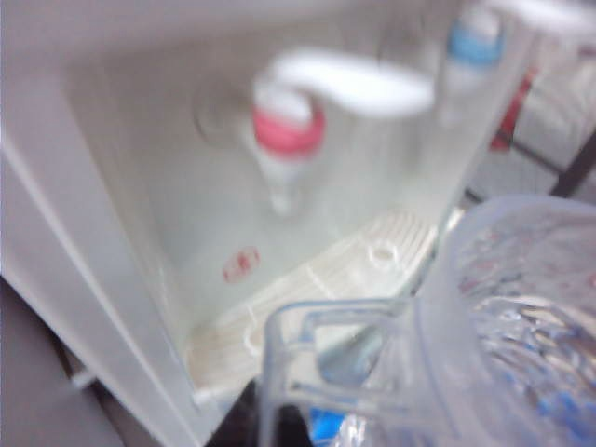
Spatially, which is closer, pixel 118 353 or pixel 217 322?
pixel 118 353

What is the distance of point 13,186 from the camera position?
0.103m

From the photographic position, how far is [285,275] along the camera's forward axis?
0.321 meters

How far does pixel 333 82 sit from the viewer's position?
0.119 meters

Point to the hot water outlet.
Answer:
[286, 135]

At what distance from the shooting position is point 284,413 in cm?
8.4

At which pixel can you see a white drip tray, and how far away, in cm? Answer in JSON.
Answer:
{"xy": [317, 289], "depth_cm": 32.1}

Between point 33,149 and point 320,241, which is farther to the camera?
point 320,241

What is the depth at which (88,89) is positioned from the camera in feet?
0.327

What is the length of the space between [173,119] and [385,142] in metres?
0.158

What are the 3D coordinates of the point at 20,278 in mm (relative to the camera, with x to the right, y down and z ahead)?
(-85, 16, 126)

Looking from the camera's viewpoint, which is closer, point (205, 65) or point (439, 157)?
point (205, 65)

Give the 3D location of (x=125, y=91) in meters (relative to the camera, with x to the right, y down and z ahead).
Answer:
(-0.062, -0.046, 0.146)

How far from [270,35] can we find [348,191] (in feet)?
0.478

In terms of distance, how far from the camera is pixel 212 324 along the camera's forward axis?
296mm

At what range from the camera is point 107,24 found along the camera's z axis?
3.59 inches

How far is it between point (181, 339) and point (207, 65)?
187mm

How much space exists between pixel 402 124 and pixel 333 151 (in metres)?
0.060

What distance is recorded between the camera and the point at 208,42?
154 millimetres
